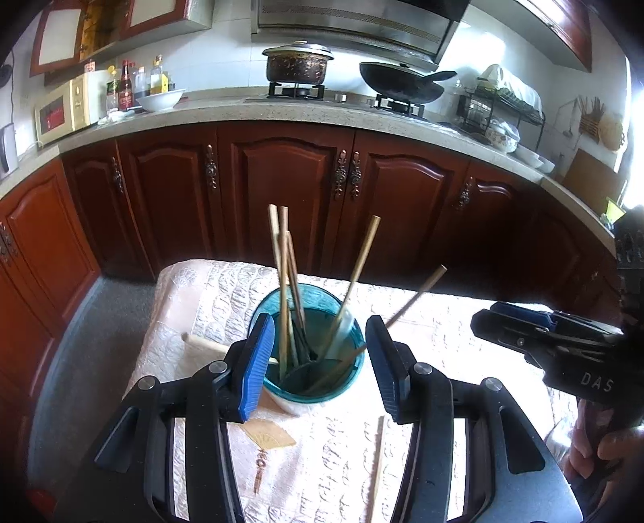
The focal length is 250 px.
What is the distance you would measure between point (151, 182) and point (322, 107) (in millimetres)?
610

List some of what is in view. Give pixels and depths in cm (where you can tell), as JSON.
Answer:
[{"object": "stone counter", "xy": [224, 113], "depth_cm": 54.8}, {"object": "teal cup", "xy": [317, 387], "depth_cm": 23.6}, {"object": "pale stick", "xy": [205, 343]}, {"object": "cream quilted cloth", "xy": [201, 289], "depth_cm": 36.9}]

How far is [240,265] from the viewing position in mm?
404

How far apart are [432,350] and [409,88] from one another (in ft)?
2.574

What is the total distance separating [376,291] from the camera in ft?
1.286

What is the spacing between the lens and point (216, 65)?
0.832 meters

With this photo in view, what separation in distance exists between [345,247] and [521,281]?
0.783 m

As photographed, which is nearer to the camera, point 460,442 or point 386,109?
point 460,442

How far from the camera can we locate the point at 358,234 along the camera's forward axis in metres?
0.844

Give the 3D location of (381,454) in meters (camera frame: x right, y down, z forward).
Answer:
(0.080, 0.243, 0.237)

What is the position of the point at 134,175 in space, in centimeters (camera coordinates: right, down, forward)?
(-64.0, -30.6, 64.8)

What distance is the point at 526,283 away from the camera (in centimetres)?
76.2

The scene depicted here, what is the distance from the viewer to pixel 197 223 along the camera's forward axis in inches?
31.52

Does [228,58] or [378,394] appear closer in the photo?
[378,394]

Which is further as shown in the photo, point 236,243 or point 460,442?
point 236,243

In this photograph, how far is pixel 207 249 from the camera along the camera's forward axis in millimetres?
874

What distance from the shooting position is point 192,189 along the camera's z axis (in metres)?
0.710

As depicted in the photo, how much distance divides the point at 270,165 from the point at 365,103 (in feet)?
1.385
